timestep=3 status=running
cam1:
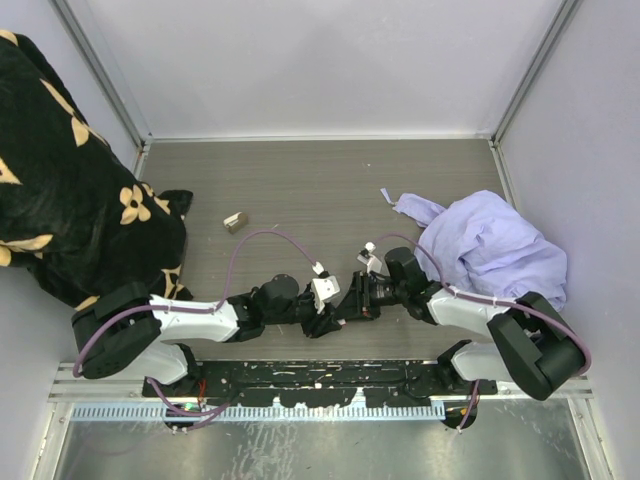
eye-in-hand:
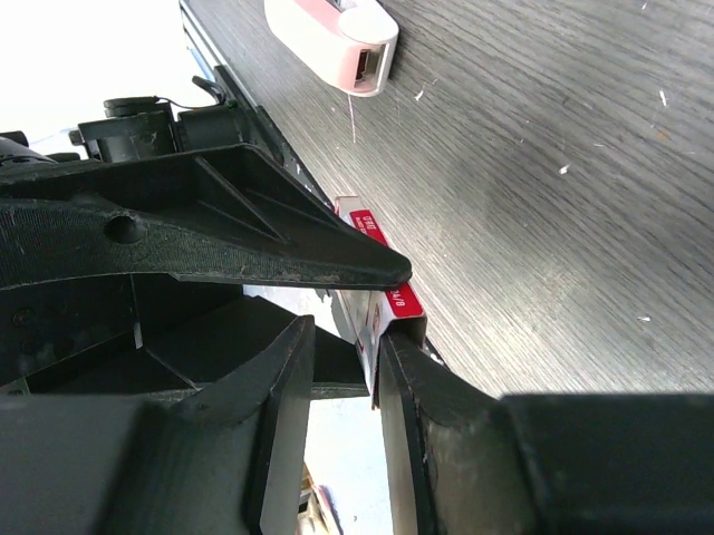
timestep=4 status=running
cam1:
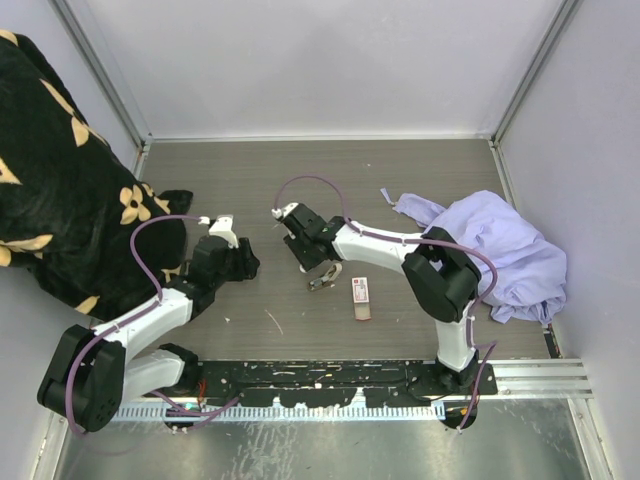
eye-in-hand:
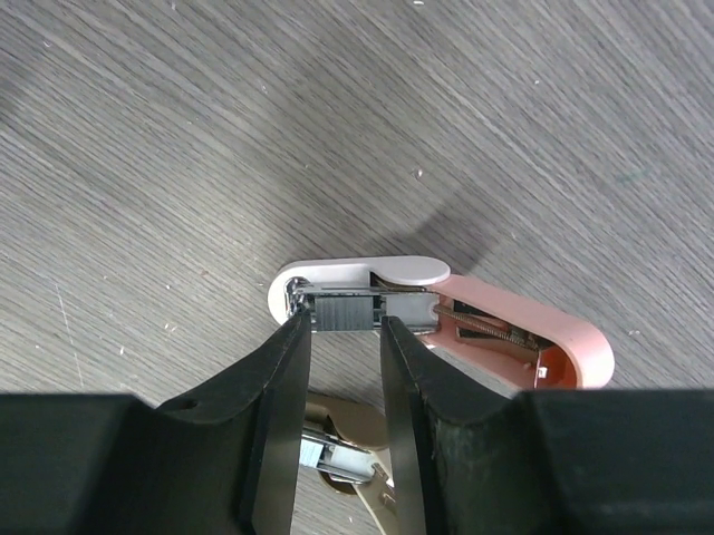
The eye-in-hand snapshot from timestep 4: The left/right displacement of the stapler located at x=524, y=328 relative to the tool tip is 1.9 inches right.
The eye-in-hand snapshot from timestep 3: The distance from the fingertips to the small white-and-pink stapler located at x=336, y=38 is 4.6 inches.
